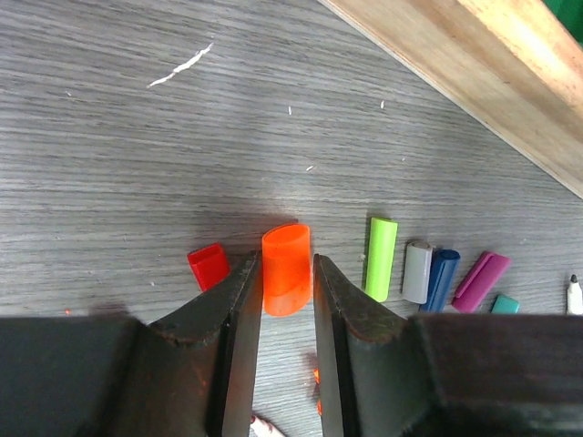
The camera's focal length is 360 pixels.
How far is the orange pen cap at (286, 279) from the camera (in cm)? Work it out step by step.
Actual size: about 3.8 cm
Endpoints: (285, 225), (288, 315)
Size in pixels = sqrt((288 - 285)^2 + (315 - 225)^2) = 90 px
Distance from the camera = focal length * actual size / size in pixels = 360 * 3.8 / 90 = 15.2 cm
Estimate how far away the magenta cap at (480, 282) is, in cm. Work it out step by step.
Actual size: about 1.5 cm
Endpoints: (469, 273), (490, 289)
Size in pixels = sqrt((490 - 469)^2 + (289 - 273)^2) = 26 px
Distance from the camera = focal length * actual size / size in pixels = 360 * 1.5 / 26 = 20.8 cm
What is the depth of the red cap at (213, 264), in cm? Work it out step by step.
Actual size: about 1.3 cm
Endpoints: (194, 273), (226, 259)
Size in pixels = sqrt((226 - 194)^2 + (273 - 259)^2) = 35 px
Distance from the camera = focal length * actual size / size in pixels = 360 * 1.3 / 35 = 13.4 cm
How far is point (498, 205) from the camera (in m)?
0.200
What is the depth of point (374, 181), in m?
0.163
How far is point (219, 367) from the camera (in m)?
0.065
